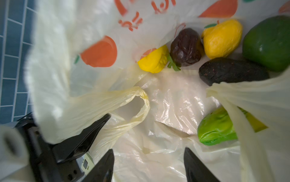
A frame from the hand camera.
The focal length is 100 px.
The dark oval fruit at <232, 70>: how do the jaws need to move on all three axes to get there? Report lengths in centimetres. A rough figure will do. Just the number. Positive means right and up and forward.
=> [12, 5, 8]
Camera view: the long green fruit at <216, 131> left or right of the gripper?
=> right
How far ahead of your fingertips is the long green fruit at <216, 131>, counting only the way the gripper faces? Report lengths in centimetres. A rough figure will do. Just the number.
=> 5
